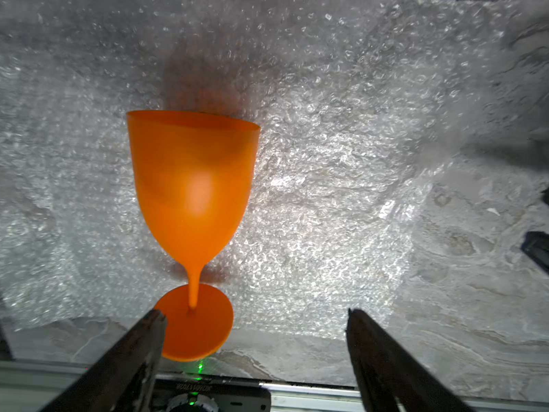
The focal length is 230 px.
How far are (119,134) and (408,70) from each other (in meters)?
0.24

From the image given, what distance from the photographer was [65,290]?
0.25 meters

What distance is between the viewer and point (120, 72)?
171mm

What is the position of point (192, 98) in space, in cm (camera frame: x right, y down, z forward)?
(-6.7, -8.2, 18.0)

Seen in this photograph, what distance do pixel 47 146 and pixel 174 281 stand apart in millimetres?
165

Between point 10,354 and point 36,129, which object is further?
point 10,354

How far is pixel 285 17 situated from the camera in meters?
0.16

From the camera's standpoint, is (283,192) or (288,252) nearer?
(283,192)

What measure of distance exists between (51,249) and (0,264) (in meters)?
0.07

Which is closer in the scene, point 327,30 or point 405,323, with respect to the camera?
point 327,30

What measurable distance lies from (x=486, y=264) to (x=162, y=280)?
1.099 feet

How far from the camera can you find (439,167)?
0.691 ft

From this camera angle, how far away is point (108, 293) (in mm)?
249

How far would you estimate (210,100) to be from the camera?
182mm

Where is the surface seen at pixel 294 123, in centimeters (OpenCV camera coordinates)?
(1.6, -6.5, 19.1)

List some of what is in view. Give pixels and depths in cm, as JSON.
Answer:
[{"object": "flat bubble wrap sheet", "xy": [326, 161], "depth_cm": 20.4}]

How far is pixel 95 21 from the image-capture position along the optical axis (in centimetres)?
15.7

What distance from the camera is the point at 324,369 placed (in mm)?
304
